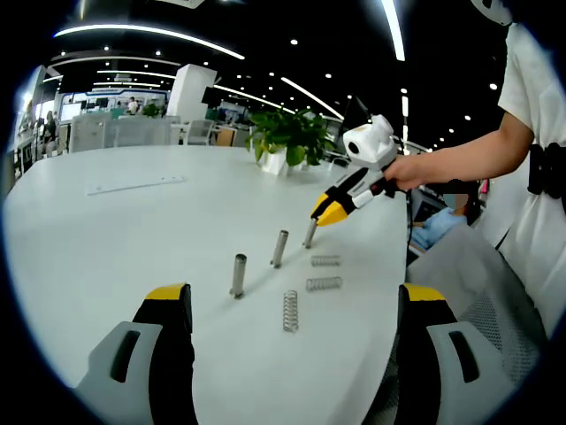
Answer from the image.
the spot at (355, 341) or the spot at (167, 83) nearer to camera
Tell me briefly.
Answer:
Should be the spot at (355, 341).
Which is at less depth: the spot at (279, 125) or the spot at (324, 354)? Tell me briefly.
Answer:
The closer one is the spot at (324, 354).
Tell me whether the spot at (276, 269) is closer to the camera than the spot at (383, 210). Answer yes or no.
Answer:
Yes
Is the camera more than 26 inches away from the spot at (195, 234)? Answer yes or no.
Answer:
No
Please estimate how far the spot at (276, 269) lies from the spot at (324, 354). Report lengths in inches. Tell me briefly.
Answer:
The distance is about 5.4 inches.
